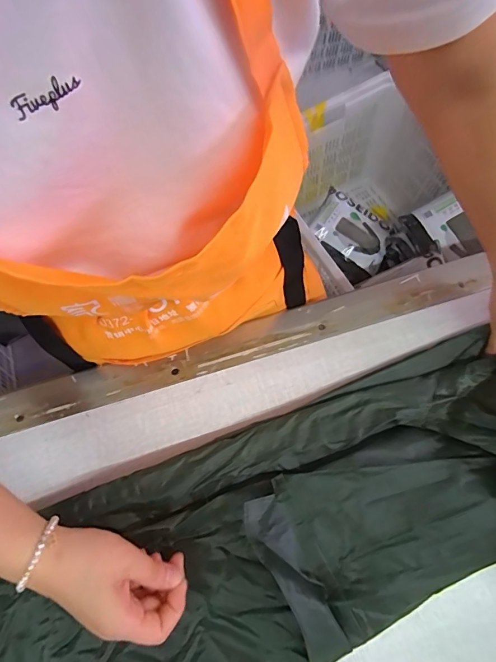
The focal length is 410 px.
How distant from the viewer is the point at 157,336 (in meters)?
0.402

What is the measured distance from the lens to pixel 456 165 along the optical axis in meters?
0.338

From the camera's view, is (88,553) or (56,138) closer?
(56,138)

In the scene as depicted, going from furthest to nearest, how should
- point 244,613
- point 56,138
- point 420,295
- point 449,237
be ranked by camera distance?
point 449,237 > point 420,295 > point 244,613 > point 56,138

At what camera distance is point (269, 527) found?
1.190ft

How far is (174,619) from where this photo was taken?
1.040ft

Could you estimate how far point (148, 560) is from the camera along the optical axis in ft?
1.057

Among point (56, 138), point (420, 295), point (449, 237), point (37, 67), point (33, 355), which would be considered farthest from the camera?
point (33, 355)

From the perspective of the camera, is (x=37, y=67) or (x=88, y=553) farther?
(x=88, y=553)

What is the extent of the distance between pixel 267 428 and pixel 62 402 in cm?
23.9

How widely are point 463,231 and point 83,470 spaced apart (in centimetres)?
101.7

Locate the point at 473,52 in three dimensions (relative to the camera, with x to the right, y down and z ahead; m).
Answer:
(0.143, -0.177, 0.259)

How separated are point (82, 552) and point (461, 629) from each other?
13.78 inches

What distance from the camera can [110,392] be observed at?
0.466 metres

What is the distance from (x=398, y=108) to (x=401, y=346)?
3.577 ft

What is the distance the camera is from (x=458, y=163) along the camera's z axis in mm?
335

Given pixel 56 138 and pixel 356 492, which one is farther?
pixel 356 492

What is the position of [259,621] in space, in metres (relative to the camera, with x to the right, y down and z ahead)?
(0.010, 0.245, 0.343)

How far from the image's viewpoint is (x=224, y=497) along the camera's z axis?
0.372 metres

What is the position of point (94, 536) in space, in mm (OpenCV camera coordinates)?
(-118, 157, 311)

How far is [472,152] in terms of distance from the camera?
12.64 inches

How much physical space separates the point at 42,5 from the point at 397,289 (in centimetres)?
44.7

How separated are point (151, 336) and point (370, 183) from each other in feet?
4.212
